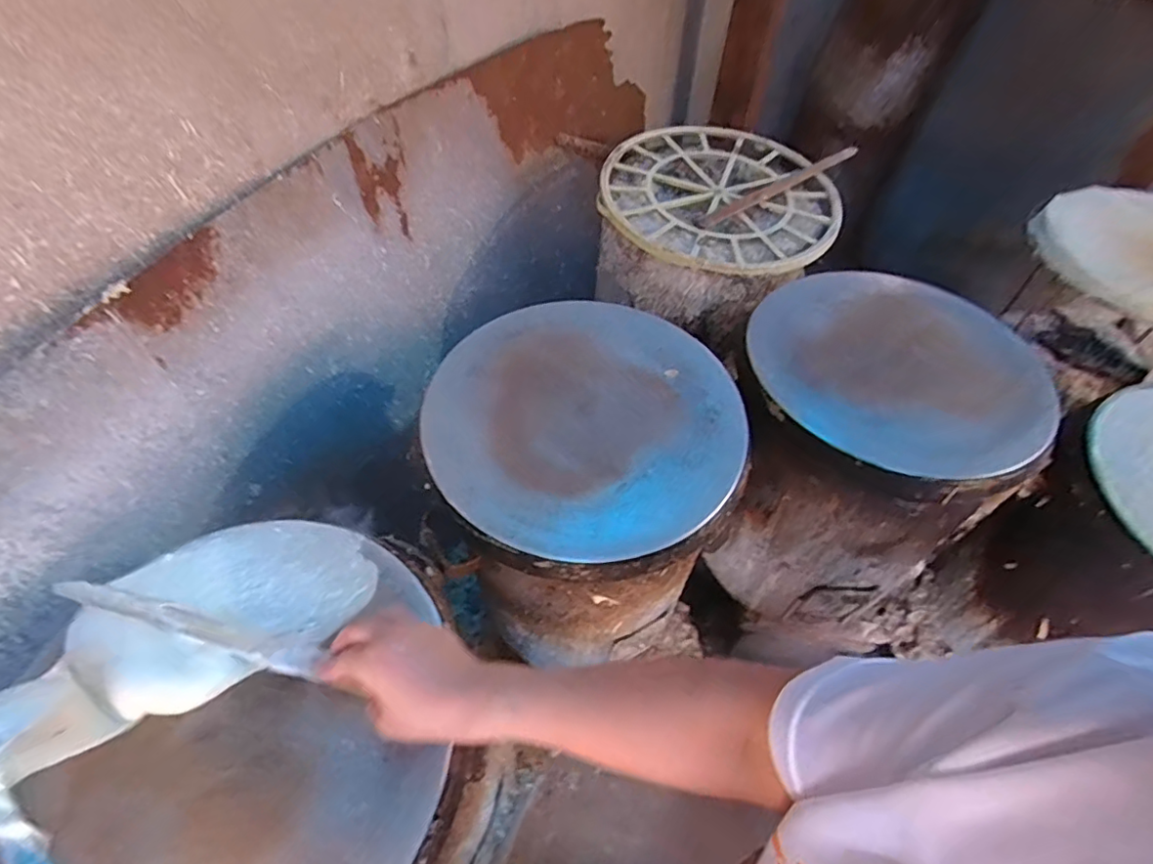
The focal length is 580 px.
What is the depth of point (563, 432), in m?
0.651
